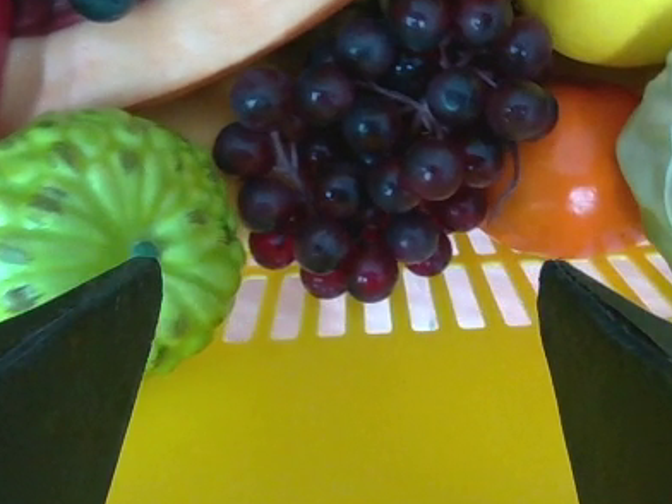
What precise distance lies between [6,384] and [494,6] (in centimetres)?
14.5

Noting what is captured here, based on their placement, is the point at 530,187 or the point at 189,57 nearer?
the point at 189,57

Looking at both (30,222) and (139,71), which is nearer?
(30,222)

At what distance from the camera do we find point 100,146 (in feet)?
0.531

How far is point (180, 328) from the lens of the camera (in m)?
0.172

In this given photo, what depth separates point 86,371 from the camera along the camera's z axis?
0.117 meters

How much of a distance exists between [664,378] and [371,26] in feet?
0.406

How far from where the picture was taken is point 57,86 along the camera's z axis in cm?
18.0

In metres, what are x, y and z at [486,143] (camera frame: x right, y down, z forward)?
(0.043, -0.031, 0.187)

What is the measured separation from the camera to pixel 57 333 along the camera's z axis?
0.106m

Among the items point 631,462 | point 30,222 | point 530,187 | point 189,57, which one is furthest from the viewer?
point 530,187

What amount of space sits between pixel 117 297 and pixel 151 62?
7.8 centimetres

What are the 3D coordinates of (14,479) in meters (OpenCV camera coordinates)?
(-0.044, 0.031, 0.096)

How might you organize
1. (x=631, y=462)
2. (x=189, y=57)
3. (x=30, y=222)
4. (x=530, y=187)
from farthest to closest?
(x=530, y=187)
(x=189, y=57)
(x=30, y=222)
(x=631, y=462)

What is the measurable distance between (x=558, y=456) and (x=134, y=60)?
15.3 centimetres

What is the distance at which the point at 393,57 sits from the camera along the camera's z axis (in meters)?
0.181

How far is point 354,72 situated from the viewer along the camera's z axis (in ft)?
0.589

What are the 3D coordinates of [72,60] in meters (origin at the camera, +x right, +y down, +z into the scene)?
(-0.071, -0.052, 0.179)

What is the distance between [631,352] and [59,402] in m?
0.087

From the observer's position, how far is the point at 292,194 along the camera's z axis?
194mm

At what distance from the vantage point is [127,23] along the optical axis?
0.176 m

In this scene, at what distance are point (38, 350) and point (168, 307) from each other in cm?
6.8

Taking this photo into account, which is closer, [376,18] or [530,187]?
[376,18]
